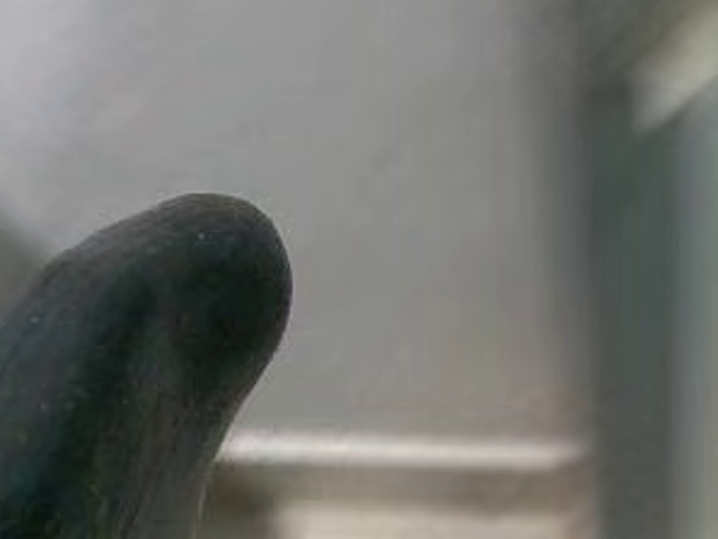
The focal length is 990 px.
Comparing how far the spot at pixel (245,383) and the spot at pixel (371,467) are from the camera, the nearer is the spot at pixel (245,383).
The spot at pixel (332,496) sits 987mm from the camera.
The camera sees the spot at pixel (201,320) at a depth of 86mm.
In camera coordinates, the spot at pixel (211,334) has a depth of 88mm.
